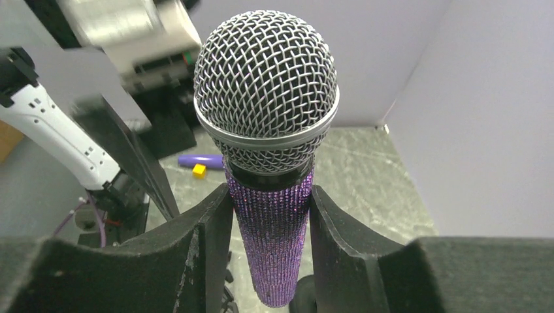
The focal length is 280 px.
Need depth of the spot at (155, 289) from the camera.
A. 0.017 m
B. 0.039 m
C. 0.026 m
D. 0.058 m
D. 0.058 m
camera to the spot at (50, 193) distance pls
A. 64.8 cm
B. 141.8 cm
A. 64.8 cm
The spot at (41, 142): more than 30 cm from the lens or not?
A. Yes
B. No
A. Yes
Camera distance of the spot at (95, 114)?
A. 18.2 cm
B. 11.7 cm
A. 18.2 cm
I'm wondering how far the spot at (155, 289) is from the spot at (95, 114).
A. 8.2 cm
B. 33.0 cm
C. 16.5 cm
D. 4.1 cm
C. 16.5 cm
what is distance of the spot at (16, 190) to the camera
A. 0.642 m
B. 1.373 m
A. 0.642 m
